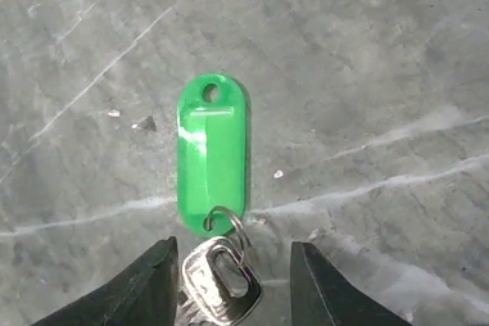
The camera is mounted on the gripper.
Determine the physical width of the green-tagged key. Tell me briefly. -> roughly 2 cm
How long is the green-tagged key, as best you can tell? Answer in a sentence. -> It measures roughly 5 cm.
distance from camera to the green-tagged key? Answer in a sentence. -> It's about 17 cm away.
